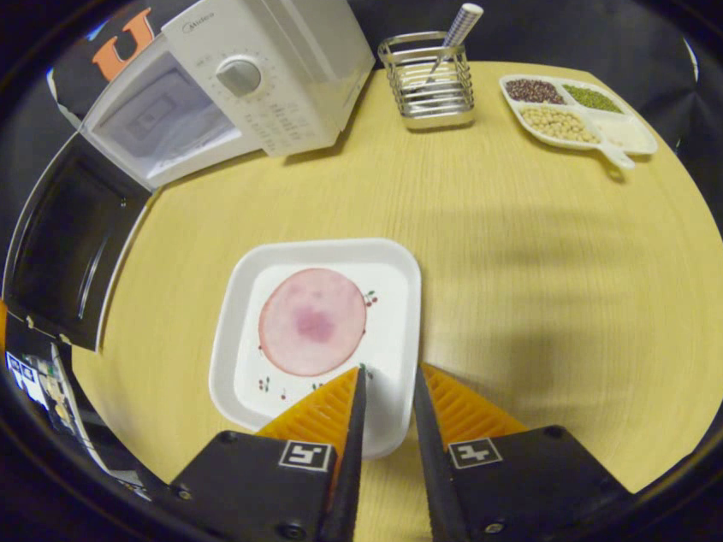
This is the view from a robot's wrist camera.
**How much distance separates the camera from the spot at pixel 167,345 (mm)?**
215 mm

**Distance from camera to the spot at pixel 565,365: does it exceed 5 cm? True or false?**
true

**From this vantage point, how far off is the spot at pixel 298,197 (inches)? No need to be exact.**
9 in

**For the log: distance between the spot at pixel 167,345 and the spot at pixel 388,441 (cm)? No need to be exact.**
23 cm

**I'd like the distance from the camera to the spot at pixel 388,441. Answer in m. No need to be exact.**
0.12 m

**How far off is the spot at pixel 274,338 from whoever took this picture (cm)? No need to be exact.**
17 cm

